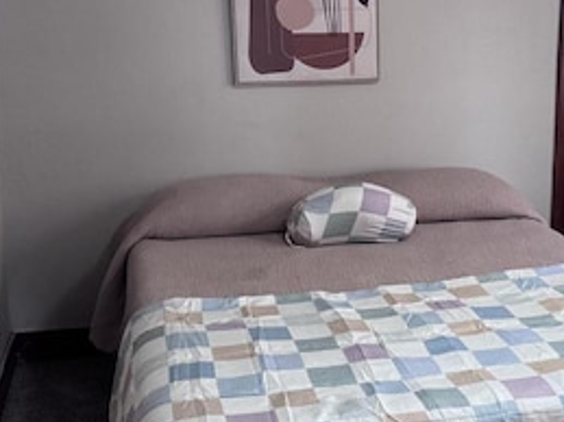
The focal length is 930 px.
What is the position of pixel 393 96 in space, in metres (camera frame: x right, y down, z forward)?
(0.45, -0.46, 3.73)

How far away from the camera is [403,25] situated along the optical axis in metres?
3.68

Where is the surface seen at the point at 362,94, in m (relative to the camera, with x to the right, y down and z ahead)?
(0.32, -0.47, 3.71)

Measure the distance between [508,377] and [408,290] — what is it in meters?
0.66

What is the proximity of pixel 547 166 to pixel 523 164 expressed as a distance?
12 centimetres

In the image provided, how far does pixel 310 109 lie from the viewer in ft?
12.1

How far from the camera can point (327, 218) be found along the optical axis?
3205mm

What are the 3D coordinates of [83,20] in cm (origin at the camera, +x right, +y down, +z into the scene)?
(-70, -69, 351)

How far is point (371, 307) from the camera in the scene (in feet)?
8.47

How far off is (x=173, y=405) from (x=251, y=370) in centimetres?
23

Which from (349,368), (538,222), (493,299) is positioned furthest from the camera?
(538,222)

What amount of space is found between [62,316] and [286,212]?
998 millimetres

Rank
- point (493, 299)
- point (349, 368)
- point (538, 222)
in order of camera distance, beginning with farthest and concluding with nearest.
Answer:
1. point (538, 222)
2. point (493, 299)
3. point (349, 368)

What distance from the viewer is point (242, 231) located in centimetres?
339

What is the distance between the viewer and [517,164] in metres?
3.89

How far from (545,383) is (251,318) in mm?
842

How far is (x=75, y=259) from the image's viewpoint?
146 inches

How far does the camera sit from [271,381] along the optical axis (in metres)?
2.14

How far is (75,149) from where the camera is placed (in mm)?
3607

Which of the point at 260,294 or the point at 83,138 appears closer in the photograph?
the point at 260,294

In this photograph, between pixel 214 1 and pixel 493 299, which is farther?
pixel 214 1

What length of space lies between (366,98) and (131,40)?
92cm

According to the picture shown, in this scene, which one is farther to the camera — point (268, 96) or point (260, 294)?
point (268, 96)
